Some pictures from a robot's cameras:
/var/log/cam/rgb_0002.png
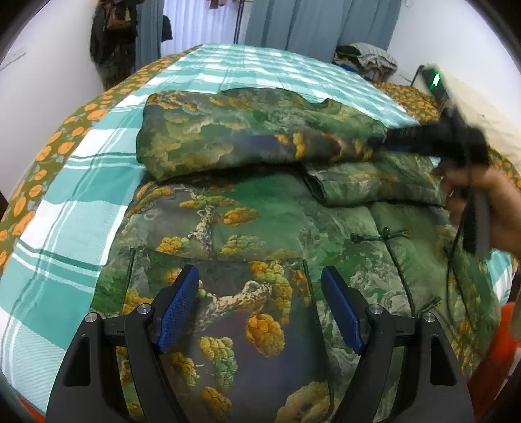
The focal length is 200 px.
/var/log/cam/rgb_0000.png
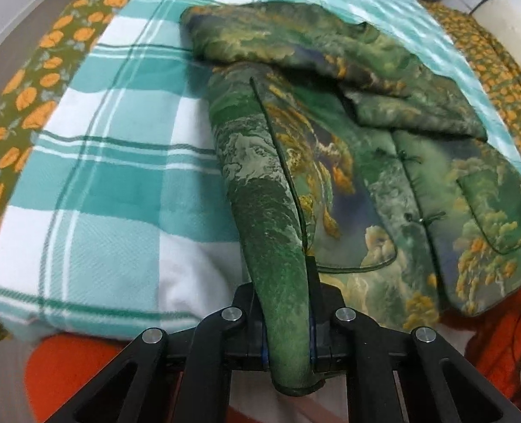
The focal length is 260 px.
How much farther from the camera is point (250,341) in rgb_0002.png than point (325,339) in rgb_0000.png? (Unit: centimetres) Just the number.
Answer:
3.4
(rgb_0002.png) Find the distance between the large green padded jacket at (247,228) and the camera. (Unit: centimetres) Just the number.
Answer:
16.2
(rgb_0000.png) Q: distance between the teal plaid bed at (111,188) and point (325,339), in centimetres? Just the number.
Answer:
21.2
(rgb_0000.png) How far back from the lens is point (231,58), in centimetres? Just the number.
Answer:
25.3
